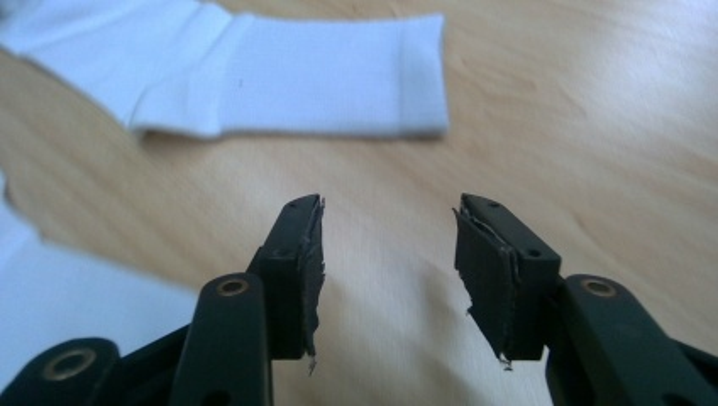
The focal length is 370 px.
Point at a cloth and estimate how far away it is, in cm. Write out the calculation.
Location: (195, 71)
Edge pixels: (46, 68), (441, 68)
Apparent size = 441 − 46 = 395 px
Actual size ≈ 20.3 cm
Distance = focal length × actual size ÷ apparent size = 370 × 20.3 ÷ 395 = 19.0 cm
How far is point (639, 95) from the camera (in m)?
0.166
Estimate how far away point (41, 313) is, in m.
0.132
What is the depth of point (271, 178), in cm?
15.6
